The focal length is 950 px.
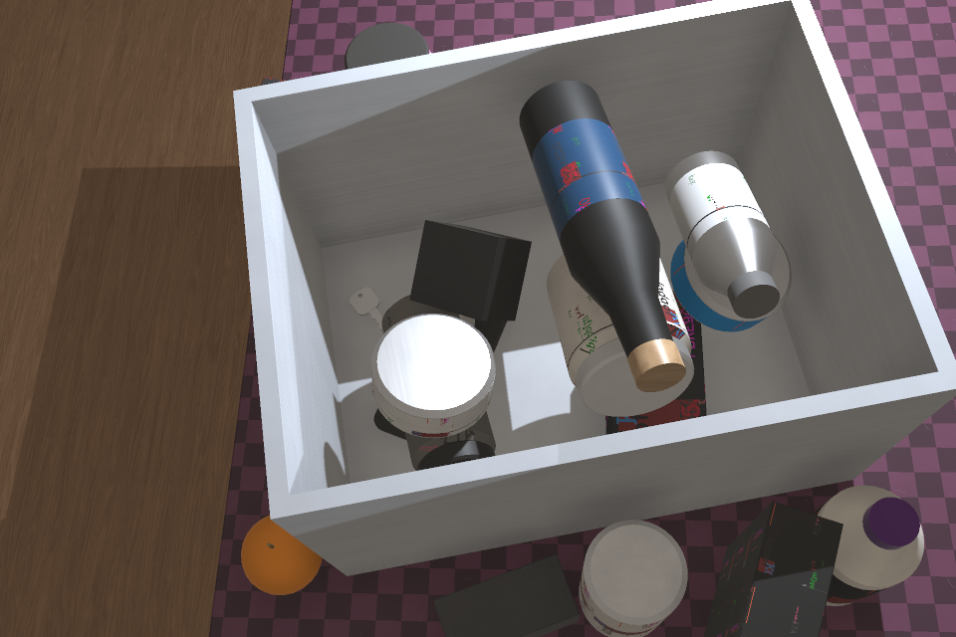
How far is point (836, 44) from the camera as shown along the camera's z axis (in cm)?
90.2

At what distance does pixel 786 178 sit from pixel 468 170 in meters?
0.249

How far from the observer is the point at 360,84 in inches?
25.83

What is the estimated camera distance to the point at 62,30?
1882mm

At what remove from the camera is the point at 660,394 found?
643 mm

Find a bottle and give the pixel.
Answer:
[601, 223]

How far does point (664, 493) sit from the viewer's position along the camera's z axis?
662 mm

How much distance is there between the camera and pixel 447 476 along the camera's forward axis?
540 mm

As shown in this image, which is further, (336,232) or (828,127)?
(336,232)

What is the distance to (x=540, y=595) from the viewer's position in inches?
26.48

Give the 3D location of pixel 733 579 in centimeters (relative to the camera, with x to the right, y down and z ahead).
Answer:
(17.1, 17.5, 64.0)

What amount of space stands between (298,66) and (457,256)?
0.369 m

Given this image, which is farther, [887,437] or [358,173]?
[358,173]

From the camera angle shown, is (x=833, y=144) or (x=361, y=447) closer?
(x=833, y=144)

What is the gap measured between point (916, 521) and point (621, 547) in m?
0.179

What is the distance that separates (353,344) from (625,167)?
0.989 feet

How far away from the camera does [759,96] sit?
0.754 m

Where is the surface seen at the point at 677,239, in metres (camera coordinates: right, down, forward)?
(0.174, -0.069, 0.830)

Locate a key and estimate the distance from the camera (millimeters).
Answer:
(366, 305), 823 millimeters
